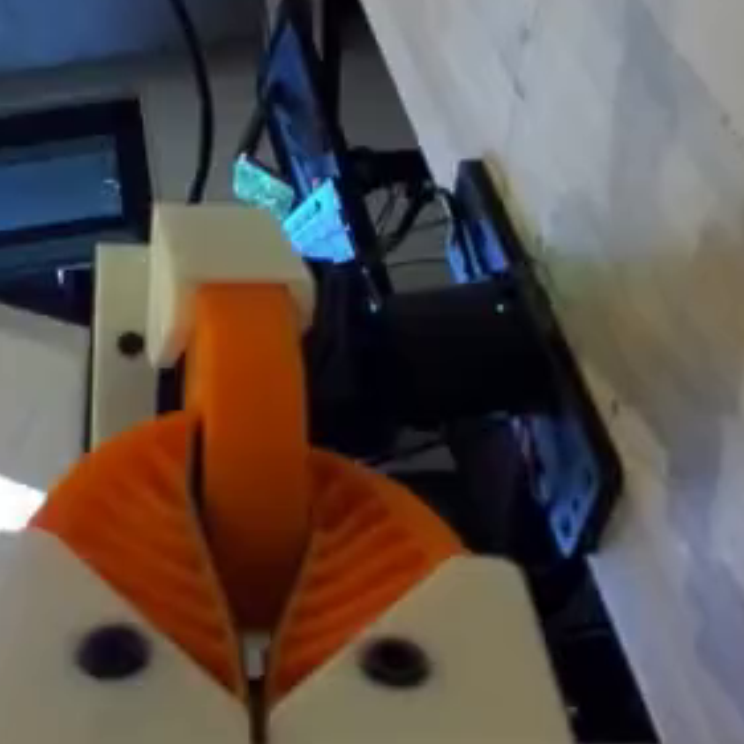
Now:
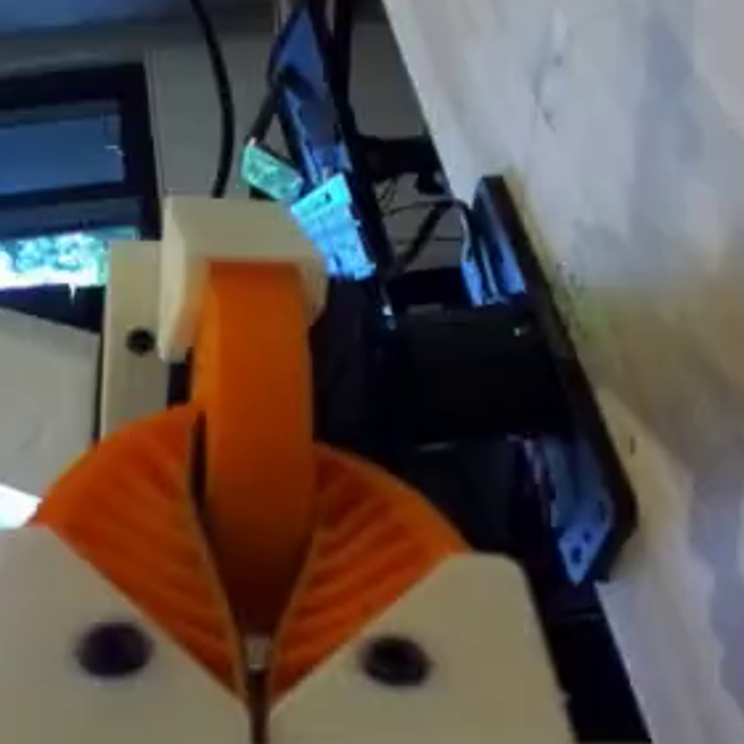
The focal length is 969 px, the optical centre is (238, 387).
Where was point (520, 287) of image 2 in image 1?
[501, 265]
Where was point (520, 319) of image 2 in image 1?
[502, 296]
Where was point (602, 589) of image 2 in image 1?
[593, 561]
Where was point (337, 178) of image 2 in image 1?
[326, 185]
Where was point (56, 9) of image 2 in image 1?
[50, 47]
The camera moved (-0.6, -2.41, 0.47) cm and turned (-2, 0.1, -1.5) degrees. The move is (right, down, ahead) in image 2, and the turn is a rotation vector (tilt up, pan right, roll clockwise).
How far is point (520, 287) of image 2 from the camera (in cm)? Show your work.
Same point in image 1: (501, 265)
Lens distortion: small
Without the rotation = (501, 265) rotated by (2, -0.1, 1.5) degrees = (504, 237)
Disparity in y = 237 − 287 = -50 px
Pixels from centre = 237 − 387 = -150 px
Depth = (focal length × move down − pixels from centre × move ahead) ÷ disparity = (969 × (-2.41) − (-150) × 0.47) ÷ (-50) = (-2335.29 − (-70.5)) ÷ (-50) = -2264.79 ÷ (-50) = 45.3 cm
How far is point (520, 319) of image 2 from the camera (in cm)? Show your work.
Same point in image 1: (502, 296)
Lens distortion: small
Without the rotation = (502, 296) rotated by (2, -0.1, 1.5) degrees = (504, 269)
Disparity in y = 269 − 319 = -50 px
Pixels from centre = 269 − 387 = -118 px
Depth = (focal length × move down − pixels from centre × move ahead) ÷ disparity = (969 × (-2.41) − (-118) × 0.47) ÷ (-50) = (-2335.29 − (-55.46)) ÷ (-50) = -2279.83 ÷ (-50) = 45.6 cm
